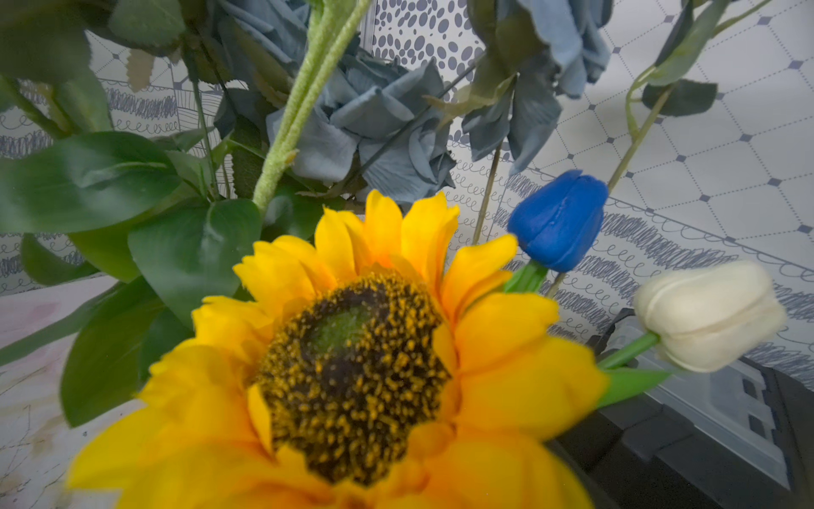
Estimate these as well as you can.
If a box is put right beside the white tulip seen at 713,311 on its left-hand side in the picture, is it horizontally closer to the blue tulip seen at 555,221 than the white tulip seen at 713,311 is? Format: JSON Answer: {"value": "yes"}
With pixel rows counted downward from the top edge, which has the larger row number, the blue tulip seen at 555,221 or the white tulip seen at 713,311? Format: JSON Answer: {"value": "the white tulip"}
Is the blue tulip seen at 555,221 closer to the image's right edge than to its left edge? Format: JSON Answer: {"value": "yes"}
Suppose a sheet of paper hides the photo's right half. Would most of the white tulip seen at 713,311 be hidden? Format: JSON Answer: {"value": "yes"}
